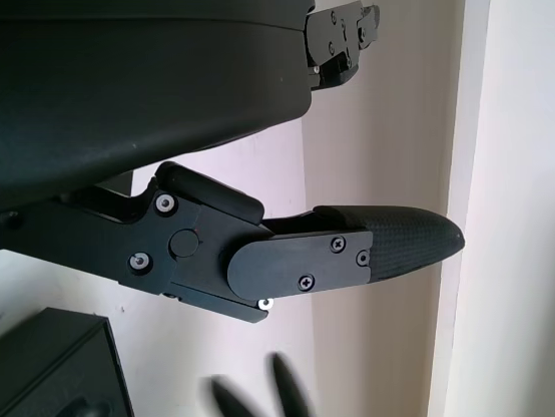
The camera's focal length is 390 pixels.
**Question:** From this vantage point, how far off is pixel [132, 389] in millimetres?
**Answer:** 230 mm

**Question:** From this vantage point, how far off is pixel [441, 348] in millimetres?
**Answer:** 532 mm

**Question:** From this vantage point, how far off is pixel [77, 397] in millimetres?
**Answer:** 144 mm

**Question:** From this vantage point, how far off is pixel [337, 161] in millimetres?
**Answer:** 493 mm

**Question:** From this vantage point, how far off is pixel [274, 253] in millimetres?
**Answer:** 87 mm

